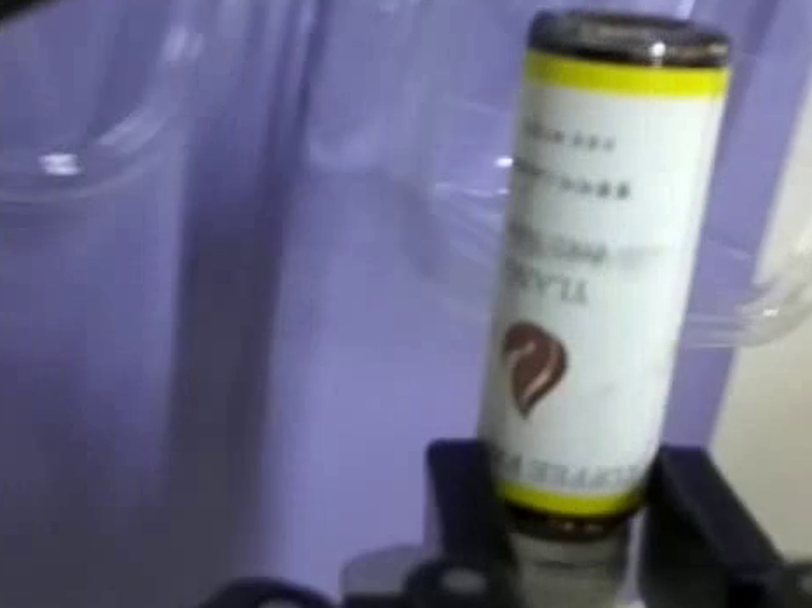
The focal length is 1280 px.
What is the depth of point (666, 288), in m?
0.154
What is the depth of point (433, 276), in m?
0.311
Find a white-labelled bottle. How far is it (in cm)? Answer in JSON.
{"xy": [605, 262], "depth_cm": 15.0}
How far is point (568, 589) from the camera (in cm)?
16.6
